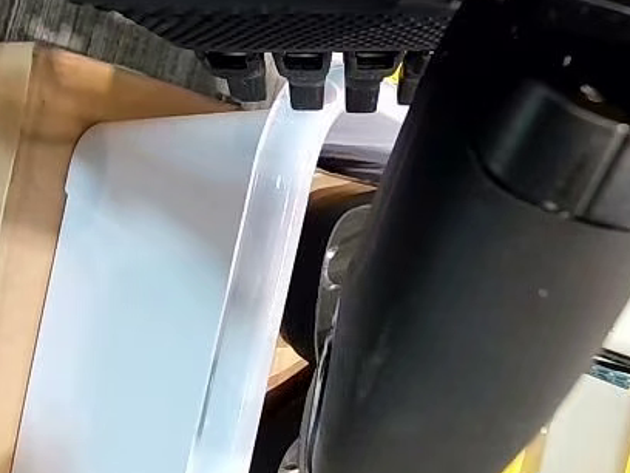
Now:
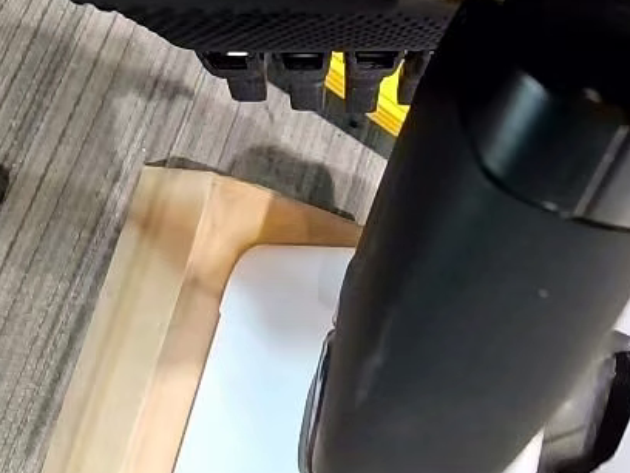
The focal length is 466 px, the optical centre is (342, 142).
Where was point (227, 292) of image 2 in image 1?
[72, 170]
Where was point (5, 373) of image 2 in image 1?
out of view
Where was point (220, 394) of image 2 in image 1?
[73, 268]
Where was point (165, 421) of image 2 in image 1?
[23, 297]
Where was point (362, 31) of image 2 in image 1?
on the gripper
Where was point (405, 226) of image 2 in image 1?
on the gripper
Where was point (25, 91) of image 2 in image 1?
out of view
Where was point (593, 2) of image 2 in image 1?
on the gripper
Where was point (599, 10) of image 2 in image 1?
on the gripper
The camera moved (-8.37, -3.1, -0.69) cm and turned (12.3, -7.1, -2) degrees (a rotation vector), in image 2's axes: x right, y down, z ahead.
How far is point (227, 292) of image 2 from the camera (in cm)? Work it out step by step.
In image 1: (72, 170)
Lens distortion: small
With the camera's turn undone = (72, 170) rotated by (-12.3, 7.1, 2) degrees = (135, 260)
Parallax in x = 135 - 227 = -92 px
Pixels from centre = 135 - 342 = -207 px
Depth = (focal length * move right - pixels from centre * move ahead) / parallax = (466 * (-8.37) - (-207) * (-0.69)) / (-92) = (-3900.42 - 142.83) / (-92) = -4043.25 / (-92) = 43.9 cm
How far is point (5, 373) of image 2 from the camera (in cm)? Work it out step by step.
In image 1: out of view, so can't triangulate
Depth by eye ~ 47.0 cm
